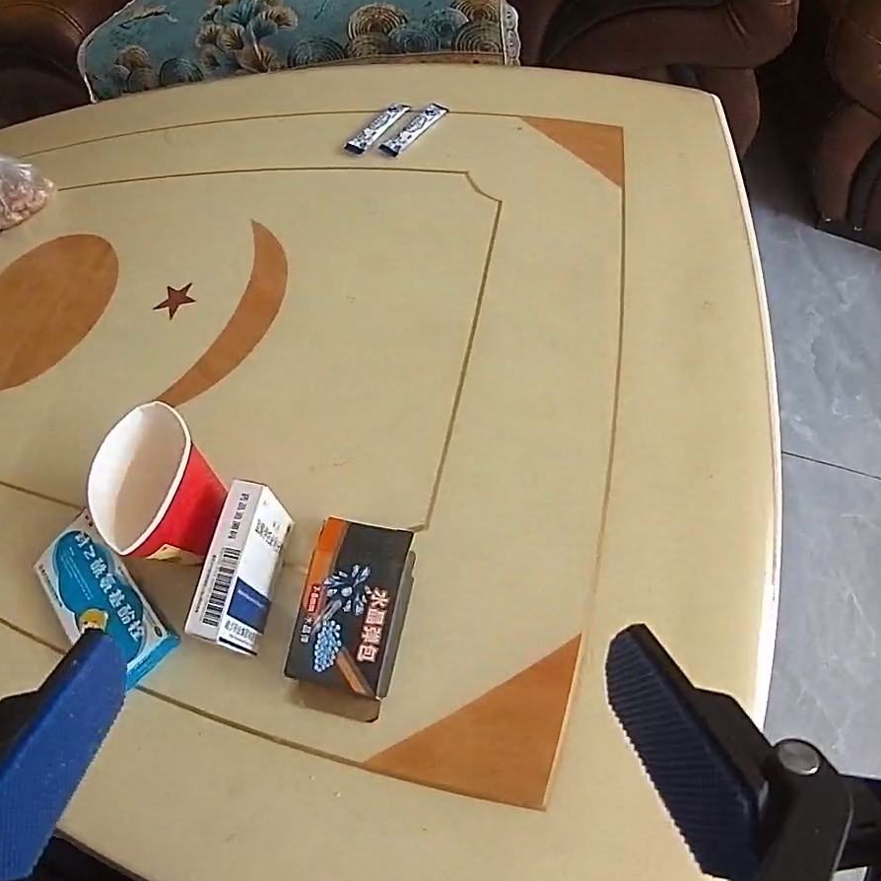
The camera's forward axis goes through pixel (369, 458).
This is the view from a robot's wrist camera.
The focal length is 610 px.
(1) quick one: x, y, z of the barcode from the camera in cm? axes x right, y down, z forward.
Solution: (-7.2, 6.4, 29.1)
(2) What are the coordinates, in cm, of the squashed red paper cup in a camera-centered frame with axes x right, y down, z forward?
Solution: (-10.6, 1.3, 30.5)
